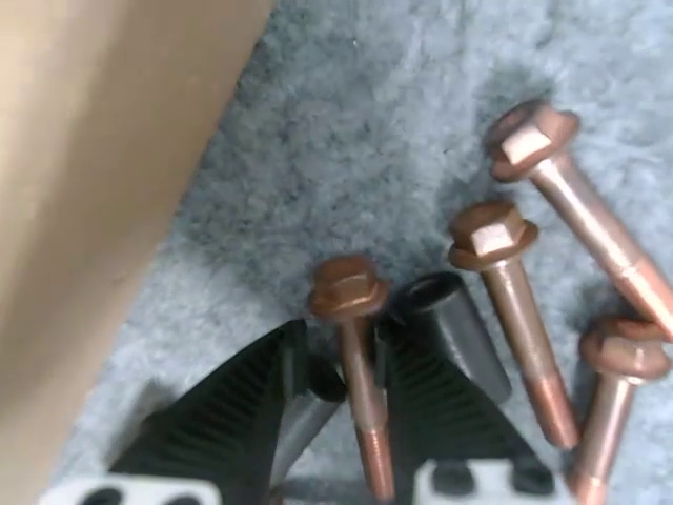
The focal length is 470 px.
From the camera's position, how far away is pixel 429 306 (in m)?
0.11

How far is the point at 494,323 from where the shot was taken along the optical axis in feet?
0.42

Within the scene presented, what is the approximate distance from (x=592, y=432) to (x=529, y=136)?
8.5 cm

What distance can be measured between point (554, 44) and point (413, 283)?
64 millimetres

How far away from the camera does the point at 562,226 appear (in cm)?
12.0

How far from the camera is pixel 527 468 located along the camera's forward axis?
7.7cm

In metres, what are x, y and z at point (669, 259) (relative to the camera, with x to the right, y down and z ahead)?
(0.086, 0.002, 0.122)

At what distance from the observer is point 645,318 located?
0.12 m

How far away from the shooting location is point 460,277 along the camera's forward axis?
11.5cm

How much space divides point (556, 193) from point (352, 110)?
0.05 meters

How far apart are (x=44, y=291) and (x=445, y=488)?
0.06 meters

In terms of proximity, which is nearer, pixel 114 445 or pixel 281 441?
pixel 281 441

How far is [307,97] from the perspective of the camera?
112mm

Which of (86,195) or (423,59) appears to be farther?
(423,59)

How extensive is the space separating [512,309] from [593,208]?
29mm

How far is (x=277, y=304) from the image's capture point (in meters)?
0.13

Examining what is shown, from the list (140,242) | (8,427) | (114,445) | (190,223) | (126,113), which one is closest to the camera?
(126,113)

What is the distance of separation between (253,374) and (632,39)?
0.370 feet

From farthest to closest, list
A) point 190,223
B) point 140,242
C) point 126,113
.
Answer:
point 190,223, point 140,242, point 126,113

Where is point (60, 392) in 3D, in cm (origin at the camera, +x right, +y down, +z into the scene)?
(-6.0, 3.1, 10.5)

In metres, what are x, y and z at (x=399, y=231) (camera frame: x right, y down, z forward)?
(0.017, -0.005, 0.122)

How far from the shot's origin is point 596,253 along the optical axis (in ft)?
0.37

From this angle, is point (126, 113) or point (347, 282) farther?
point (347, 282)
